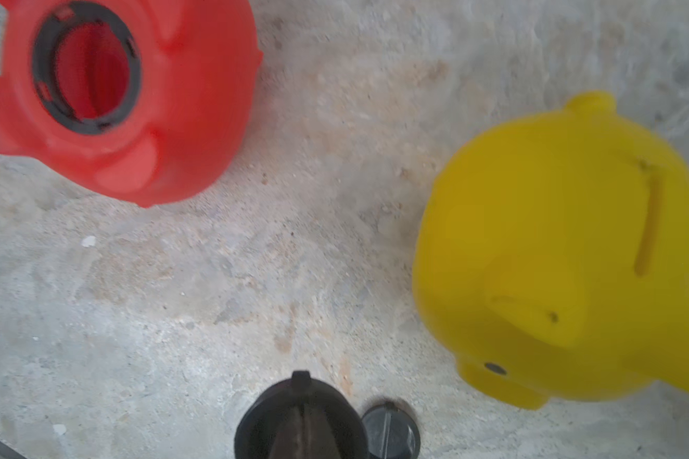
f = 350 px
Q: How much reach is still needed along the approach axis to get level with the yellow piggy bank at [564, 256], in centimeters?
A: 3.4 centimeters or so.
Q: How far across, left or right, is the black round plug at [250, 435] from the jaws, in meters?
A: It comes to 0.014 meters left.
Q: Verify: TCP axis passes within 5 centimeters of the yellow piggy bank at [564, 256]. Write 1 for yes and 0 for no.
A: 0
